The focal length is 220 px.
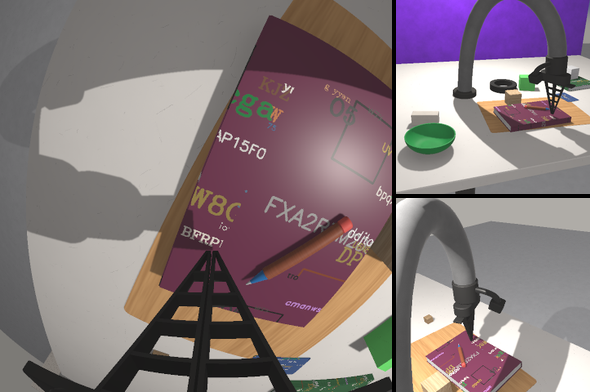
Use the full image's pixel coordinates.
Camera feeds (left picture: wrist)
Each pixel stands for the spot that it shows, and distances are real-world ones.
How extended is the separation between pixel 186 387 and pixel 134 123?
16.02 inches

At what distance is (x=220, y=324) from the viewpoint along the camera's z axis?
7.8cm

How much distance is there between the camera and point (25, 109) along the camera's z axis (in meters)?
0.932

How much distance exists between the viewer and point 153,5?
0.114m

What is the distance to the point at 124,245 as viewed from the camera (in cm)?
18.3

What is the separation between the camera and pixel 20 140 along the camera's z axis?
1.002 metres

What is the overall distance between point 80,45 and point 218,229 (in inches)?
7.06

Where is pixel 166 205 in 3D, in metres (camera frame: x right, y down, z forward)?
(-0.022, 0.007, 0.163)

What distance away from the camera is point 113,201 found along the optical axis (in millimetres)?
169

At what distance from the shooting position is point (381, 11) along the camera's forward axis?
0.081 metres

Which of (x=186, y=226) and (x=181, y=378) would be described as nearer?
(x=186, y=226)

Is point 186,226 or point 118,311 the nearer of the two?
point 186,226

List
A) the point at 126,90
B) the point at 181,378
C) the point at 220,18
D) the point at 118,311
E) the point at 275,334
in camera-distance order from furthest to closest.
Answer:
the point at 181,378, the point at 118,311, the point at 275,334, the point at 126,90, the point at 220,18

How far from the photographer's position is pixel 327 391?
23.0cm

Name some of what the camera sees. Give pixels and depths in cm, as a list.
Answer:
- block (391, 342): 14.8 cm
- pen (304, 251): 12.8 cm
- book (296, 174): 12.1 cm

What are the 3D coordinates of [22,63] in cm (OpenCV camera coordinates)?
(-105.4, -76.8, 84.3)

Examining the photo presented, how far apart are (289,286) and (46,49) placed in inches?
55.00

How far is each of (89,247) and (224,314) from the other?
14.7 centimetres
